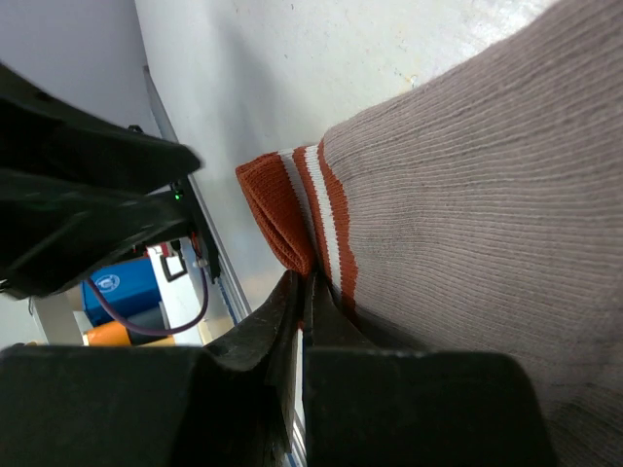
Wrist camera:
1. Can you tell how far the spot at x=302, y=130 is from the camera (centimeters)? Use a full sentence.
The depth of the spot at x=302, y=130 is 13.7 cm.
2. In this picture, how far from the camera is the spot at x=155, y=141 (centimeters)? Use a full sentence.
From the lens, the spot at x=155, y=141 is about 18.2 cm away.
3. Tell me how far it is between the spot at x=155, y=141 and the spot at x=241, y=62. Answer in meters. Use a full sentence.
The real-world distance between the spot at x=155, y=141 and the spot at x=241, y=62 is approximately 0.056 m.
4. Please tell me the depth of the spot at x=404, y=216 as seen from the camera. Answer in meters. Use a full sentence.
The spot at x=404, y=216 lies at roughly 0.092 m from the camera.
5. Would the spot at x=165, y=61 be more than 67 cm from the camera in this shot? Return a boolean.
False
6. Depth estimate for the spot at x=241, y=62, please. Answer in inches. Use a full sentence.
From the lens, the spot at x=241, y=62 is about 7.0 in away.
